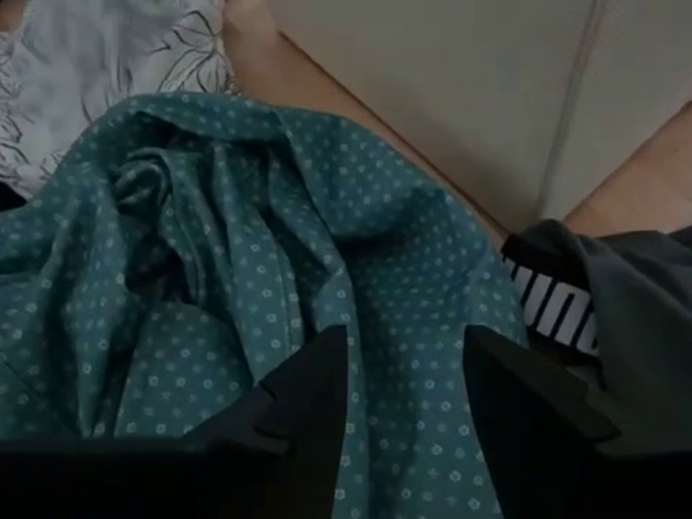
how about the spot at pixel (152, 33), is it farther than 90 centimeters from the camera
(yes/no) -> no
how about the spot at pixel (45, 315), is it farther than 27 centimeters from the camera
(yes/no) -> no
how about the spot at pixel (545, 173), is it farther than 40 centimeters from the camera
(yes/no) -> no
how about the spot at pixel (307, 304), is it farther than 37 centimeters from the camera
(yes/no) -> no
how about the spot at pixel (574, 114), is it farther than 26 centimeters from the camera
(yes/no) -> no
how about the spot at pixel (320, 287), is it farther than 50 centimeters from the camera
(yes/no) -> no
